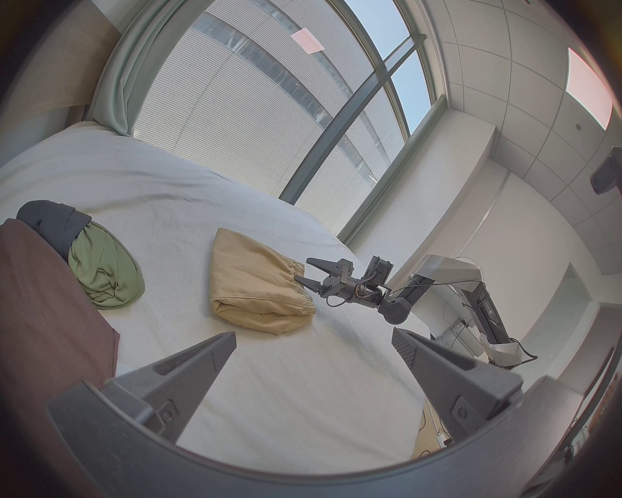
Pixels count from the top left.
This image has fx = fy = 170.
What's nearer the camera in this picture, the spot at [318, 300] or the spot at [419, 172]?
the spot at [318, 300]
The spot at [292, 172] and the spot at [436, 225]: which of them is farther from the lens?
the spot at [436, 225]
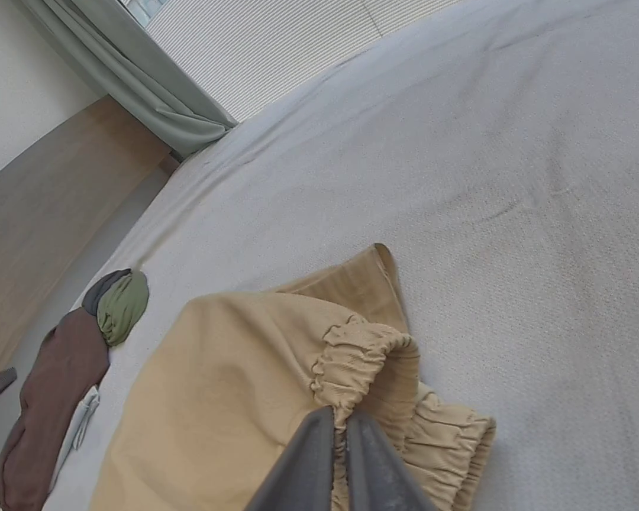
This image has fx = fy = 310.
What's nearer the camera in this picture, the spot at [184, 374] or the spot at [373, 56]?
the spot at [184, 374]
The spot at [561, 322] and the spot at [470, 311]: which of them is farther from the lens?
the spot at [470, 311]
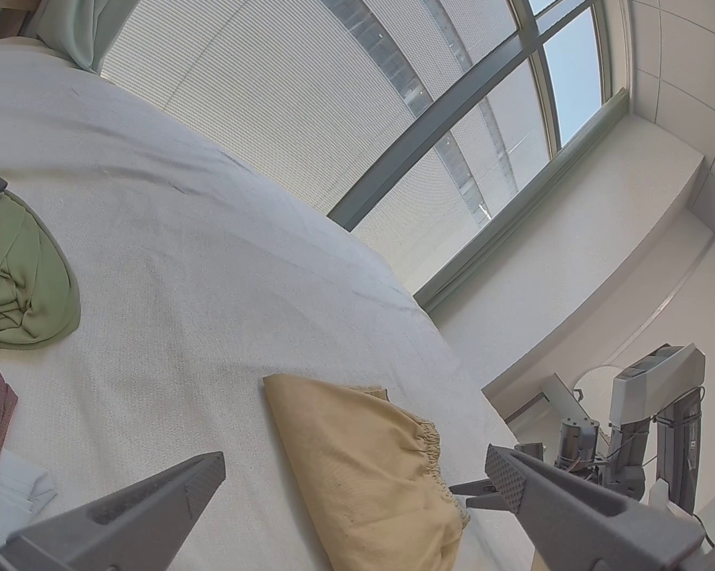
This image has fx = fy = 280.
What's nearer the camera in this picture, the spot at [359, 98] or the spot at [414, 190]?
the spot at [359, 98]
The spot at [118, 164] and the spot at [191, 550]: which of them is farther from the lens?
the spot at [118, 164]
